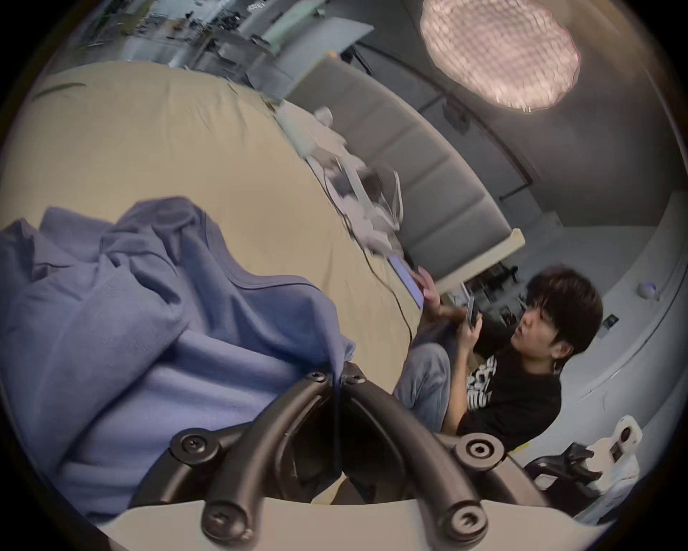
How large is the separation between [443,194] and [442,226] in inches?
3.82

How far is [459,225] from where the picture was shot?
53.5 centimetres

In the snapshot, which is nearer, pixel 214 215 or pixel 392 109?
pixel 214 215

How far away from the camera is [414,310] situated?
0.450 m

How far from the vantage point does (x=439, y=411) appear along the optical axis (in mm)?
414

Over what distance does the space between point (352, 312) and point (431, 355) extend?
32.3cm

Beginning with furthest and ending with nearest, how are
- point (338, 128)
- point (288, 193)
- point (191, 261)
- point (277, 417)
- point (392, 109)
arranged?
point (338, 128) > point (392, 109) > point (288, 193) > point (191, 261) > point (277, 417)

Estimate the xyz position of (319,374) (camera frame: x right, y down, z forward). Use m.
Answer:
(-0.012, 0.048, 0.092)

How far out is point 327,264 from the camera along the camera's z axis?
0.296m

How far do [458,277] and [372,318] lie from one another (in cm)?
41.0

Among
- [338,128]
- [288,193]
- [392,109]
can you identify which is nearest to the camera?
[288,193]

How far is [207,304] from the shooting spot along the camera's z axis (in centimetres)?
12.3

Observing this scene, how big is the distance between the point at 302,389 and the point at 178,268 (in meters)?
0.125

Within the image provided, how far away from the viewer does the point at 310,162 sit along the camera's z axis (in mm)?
467

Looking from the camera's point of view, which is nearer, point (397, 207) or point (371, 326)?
point (371, 326)

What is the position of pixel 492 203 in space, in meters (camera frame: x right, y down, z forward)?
(0.444, -0.220, 0.482)

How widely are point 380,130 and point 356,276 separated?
21.53 inches

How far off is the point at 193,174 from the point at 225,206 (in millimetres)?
67

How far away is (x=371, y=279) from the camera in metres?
0.373

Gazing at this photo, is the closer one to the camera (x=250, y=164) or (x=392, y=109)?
(x=250, y=164)

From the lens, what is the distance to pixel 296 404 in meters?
0.069

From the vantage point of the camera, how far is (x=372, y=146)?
58.9 centimetres

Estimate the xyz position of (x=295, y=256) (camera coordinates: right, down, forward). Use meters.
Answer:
(-0.062, -0.026, 0.254)
